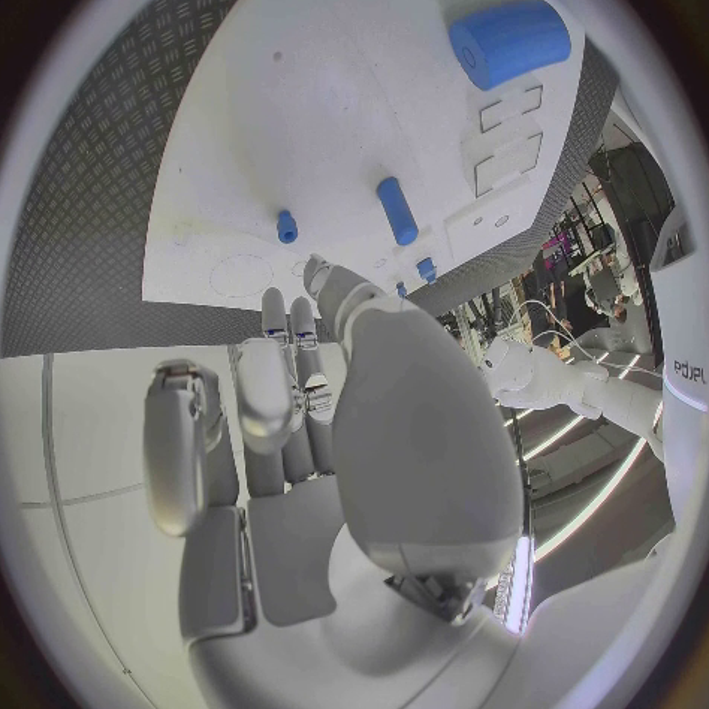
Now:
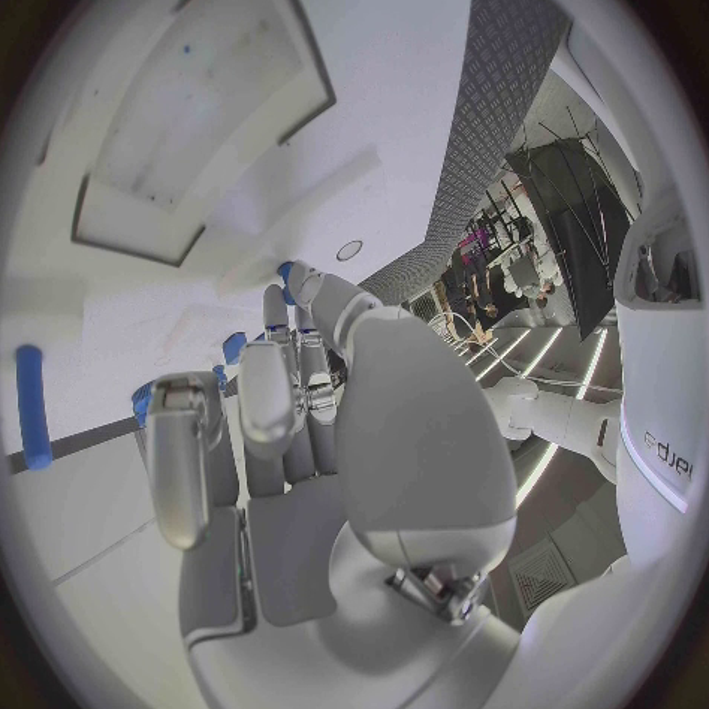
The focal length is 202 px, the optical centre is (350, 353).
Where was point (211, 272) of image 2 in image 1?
[454, 209]
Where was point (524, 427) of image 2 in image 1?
[595, 406]
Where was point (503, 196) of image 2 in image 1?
[585, 199]
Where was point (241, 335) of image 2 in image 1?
[431, 260]
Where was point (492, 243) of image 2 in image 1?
[575, 249]
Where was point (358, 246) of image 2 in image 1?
[504, 220]
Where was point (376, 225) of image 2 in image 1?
[515, 210]
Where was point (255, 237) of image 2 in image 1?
[479, 199]
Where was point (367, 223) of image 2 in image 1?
[512, 208]
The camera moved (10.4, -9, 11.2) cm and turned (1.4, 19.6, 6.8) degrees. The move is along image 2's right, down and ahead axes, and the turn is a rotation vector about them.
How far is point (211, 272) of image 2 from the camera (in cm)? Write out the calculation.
Match in image 1: (454, 209)
Lens distortion: too large to triangulate
Estimated depth ≈ 9.0 cm
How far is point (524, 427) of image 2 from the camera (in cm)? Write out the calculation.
Match in image 1: (595, 406)
Lens distortion: too large to triangulate
Estimated depth ≈ 34.9 cm
